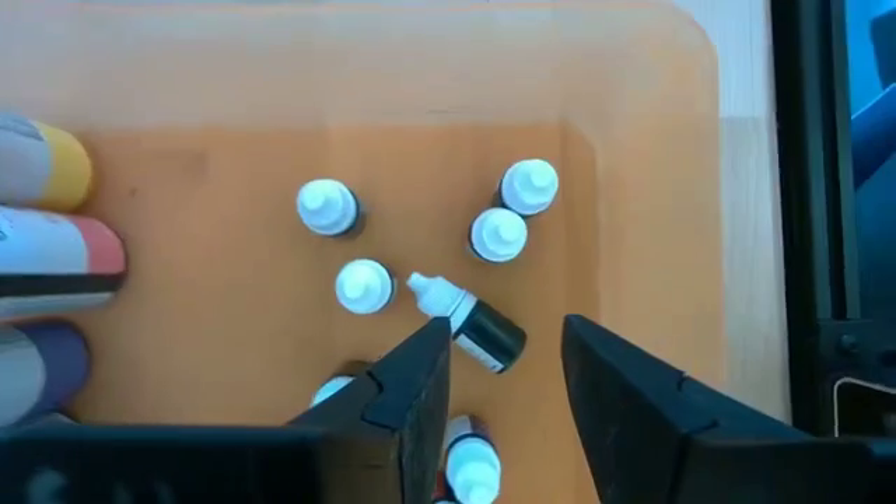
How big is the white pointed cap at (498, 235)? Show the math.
Real size ~ 1.8 cm
Edges: (471, 235), (527, 235)
Size in pixels = 527 - 471 = 56 px
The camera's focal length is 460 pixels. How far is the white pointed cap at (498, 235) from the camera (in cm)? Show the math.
Distance from the camera = focal length * real size / size in pixels = 460 * 1.8 / 56 = 14.8 cm
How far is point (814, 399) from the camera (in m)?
0.181
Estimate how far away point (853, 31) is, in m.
0.192
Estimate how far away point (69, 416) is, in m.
0.169
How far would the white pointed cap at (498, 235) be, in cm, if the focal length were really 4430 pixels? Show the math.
Distance from the camera = focal length * real size / size in pixels = 4430 * 1.8 / 56 = 142.4 cm
